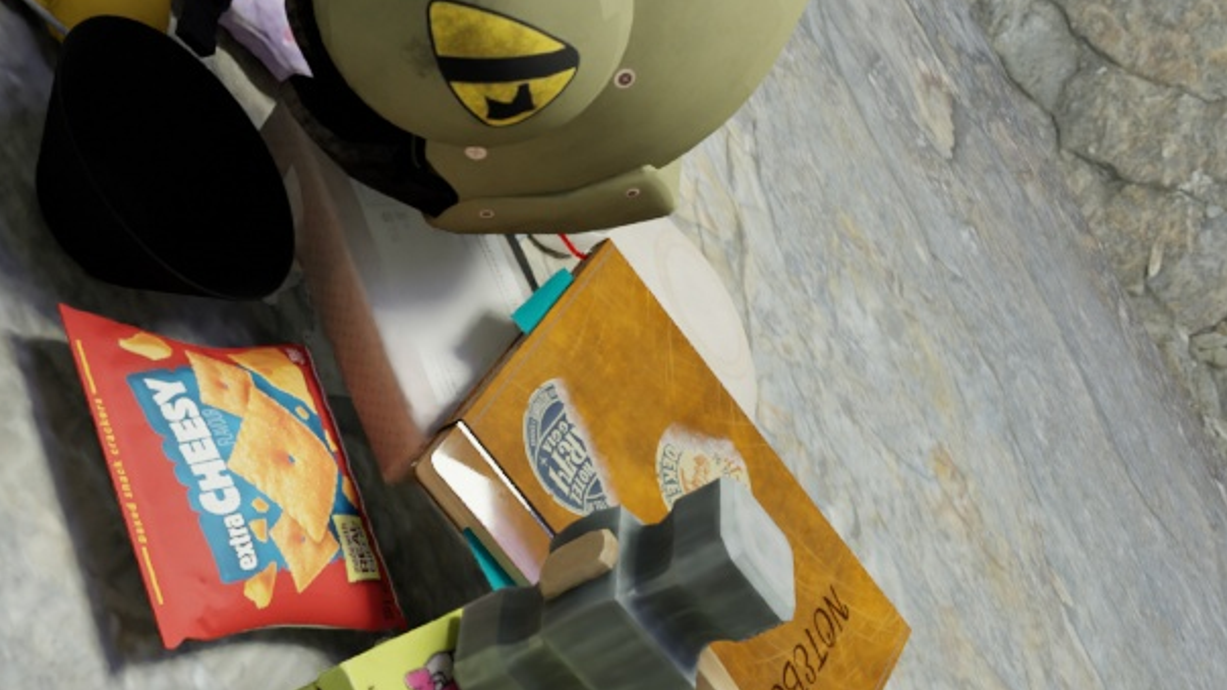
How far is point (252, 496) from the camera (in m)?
0.688
